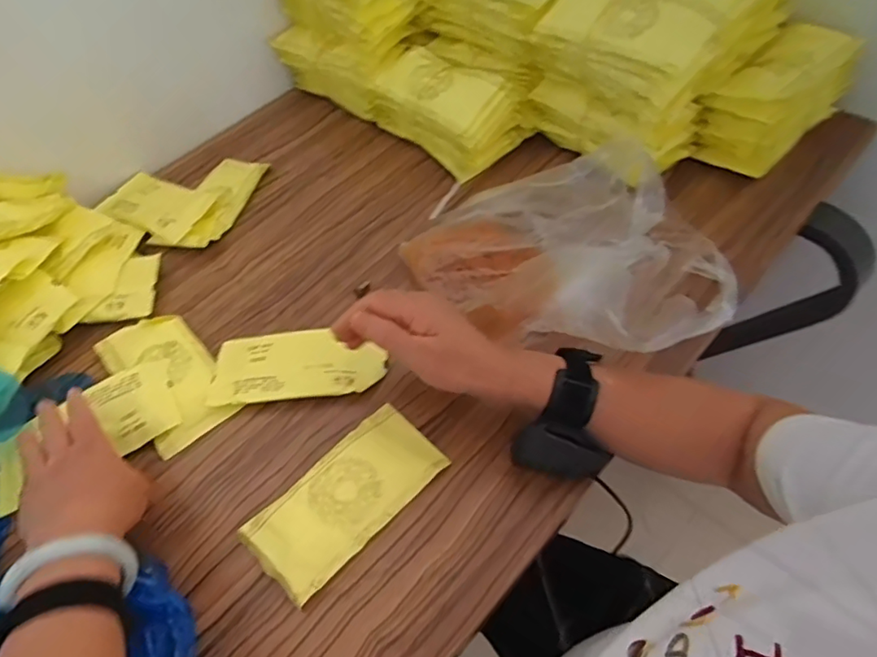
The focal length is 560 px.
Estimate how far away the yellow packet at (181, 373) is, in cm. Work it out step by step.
Endpoints: (126, 326), (197, 440)
Physical span ≈ 13.5 cm
Span in the image = √((197 − 126)² + (440 − 326)²) = 134 px
Distance from the camera = focal length × physical span ÷ span in the image = 560 × 13.5 ÷ 134 = 56.4 cm
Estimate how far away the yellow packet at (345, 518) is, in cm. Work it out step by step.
Endpoints: (265, 572), (415, 426)
Physical span ≈ 17.6 cm
Span in the image = √((415 − 265)² + (572 − 426)²) = 209 px
Distance from the camera = focal length × physical span ÷ span in the image = 560 × 17.6 ÷ 209 = 47.2 cm
